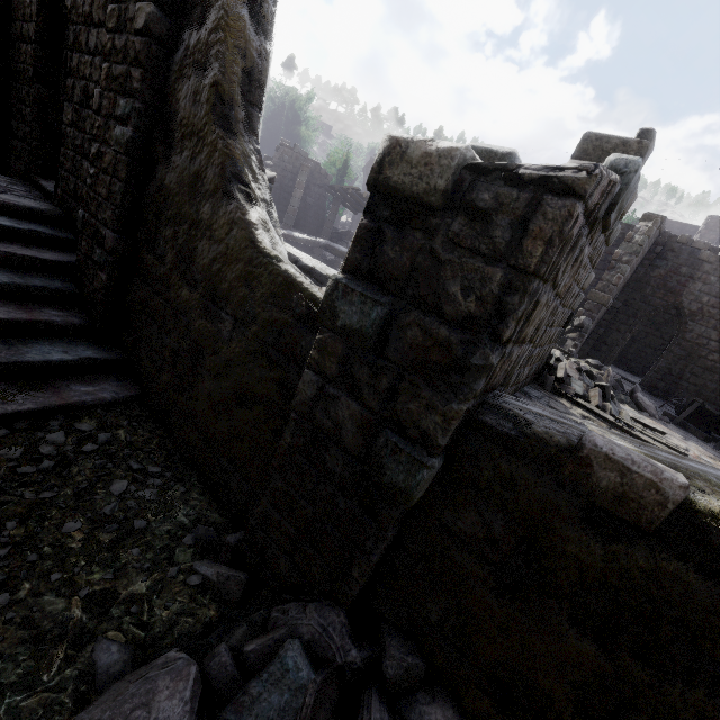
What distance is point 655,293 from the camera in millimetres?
17172

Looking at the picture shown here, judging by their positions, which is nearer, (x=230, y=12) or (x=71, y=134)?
(x=230, y=12)

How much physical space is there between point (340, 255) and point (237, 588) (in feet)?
61.7

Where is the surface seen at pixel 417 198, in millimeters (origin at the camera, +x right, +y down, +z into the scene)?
(379, -1055, 2354)

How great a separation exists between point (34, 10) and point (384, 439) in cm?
1177

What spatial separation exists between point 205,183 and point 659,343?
30.2m

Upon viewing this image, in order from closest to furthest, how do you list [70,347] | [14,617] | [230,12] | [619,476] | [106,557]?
[619,476] → [14,617] → [106,557] → [230,12] → [70,347]

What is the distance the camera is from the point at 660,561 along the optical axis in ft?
6.74

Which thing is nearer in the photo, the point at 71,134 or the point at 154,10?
the point at 154,10

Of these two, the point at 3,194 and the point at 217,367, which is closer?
the point at 217,367

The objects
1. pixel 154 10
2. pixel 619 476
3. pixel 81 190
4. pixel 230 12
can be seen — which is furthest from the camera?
pixel 81 190

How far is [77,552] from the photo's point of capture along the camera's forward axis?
135 inches

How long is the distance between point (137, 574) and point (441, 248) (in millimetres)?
4031

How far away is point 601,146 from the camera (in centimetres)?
451

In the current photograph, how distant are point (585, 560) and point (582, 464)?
60cm

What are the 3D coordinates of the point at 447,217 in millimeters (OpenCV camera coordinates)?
(554, -905, 2289)

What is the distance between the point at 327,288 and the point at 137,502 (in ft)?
11.2

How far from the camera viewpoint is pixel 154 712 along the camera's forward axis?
239 cm

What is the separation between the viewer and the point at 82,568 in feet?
11.0

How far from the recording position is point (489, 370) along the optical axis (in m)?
2.35

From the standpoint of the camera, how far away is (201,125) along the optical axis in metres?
4.38

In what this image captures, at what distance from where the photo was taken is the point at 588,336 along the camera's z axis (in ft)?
60.6

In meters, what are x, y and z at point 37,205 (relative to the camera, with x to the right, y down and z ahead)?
(-6.38, -3.06, 7.12)
